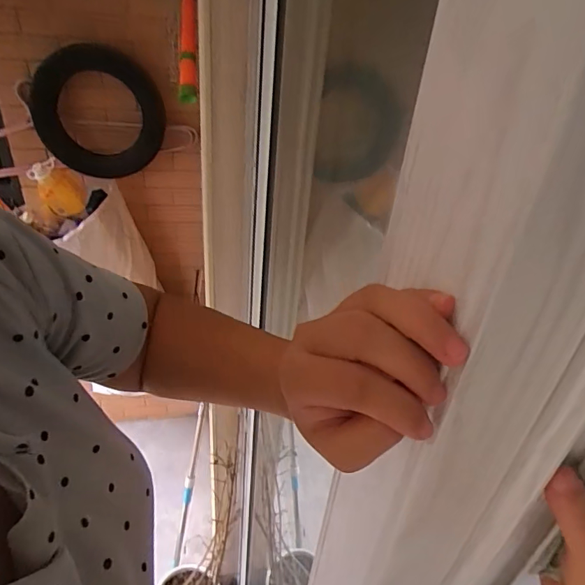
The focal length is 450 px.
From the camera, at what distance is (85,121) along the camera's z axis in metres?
1.48

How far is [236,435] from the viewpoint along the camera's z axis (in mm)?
1097

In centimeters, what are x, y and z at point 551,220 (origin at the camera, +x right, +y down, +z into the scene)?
(8.1, -2.3, 14.1)

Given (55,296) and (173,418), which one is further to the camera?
(173,418)

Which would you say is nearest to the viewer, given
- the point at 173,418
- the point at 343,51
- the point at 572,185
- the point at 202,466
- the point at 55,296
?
the point at 572,185

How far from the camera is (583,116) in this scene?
0.12 m

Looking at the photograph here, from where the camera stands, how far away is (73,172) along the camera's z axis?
1.39 metres

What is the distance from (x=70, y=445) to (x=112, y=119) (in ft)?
4.83

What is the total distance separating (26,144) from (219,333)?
1434mm

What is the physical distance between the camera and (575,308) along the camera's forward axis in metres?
0.17

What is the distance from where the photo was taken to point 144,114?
4.937 ft

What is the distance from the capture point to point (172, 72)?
1361 mm

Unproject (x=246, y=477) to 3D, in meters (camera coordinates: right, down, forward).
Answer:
(-0.120, 0.484, 1.174)

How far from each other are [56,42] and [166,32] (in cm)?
37.4

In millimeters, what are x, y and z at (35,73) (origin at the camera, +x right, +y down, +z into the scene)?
(-804, -686, 1404)

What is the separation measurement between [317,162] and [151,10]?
2.159 ft

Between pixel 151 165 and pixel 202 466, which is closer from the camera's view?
pixel 151 165

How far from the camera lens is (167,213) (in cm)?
168.2

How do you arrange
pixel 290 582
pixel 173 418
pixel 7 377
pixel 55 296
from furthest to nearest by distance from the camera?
pixel 173 418, pixel 290 582, pixel 55 296, pixel 7 377

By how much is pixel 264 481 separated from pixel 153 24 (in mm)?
1329

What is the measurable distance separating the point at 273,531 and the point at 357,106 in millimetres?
1269

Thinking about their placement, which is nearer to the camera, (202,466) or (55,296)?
(55,296)

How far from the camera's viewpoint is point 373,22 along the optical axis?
3.336ft
